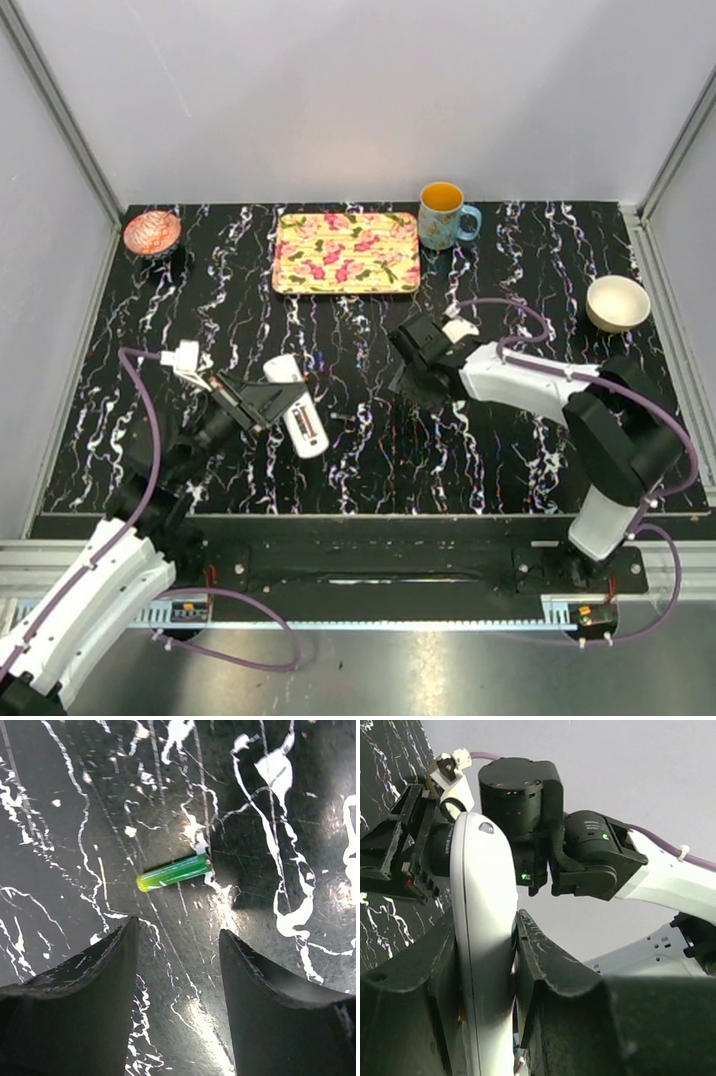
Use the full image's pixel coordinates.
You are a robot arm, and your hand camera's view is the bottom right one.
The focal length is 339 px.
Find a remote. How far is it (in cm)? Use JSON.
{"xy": [482, 894], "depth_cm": 9.7}
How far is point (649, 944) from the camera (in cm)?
46.9
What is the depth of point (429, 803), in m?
0.344
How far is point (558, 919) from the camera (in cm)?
86.4
